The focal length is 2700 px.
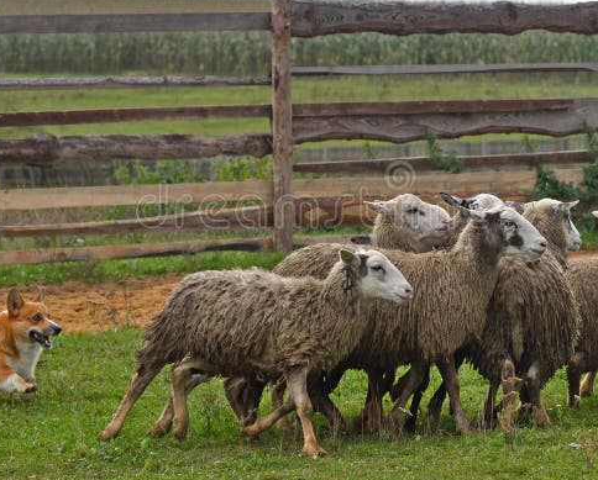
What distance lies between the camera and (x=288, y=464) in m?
16.7

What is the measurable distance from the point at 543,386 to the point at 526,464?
10.7ft

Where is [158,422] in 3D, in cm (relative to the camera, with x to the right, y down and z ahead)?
(-96, 126, 1858)

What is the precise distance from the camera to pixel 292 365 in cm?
1769

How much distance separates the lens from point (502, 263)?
63.8 feet

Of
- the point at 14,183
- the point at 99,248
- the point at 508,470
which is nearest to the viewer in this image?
the point at 508,470

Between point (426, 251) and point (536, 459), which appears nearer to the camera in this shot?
point (536, 459)

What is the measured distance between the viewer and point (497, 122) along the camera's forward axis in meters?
34.4

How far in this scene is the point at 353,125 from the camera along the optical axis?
3316 cm

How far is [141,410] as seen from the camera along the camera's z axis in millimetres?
20176

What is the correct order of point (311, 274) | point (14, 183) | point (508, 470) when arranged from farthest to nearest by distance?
point (14, 183) → point (311, 274) → point (508, 470)

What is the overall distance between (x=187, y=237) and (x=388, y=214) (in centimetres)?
1250

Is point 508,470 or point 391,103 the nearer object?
point 508,470

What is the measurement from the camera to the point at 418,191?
33889 mm

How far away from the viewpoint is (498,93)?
259 feet

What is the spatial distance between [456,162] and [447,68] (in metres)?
1.18

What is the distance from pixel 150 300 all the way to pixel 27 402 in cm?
795

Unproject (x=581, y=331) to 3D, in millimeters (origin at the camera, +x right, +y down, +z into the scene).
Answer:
(2074, 672, 19809)

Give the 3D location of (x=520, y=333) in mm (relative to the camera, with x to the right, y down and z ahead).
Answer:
(1574, 666, 19142)

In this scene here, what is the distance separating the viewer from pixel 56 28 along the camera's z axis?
31.5 meters

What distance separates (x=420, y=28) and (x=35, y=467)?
17.4 m

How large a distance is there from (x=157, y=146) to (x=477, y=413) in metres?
12.5

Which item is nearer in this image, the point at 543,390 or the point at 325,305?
the point at 325,305
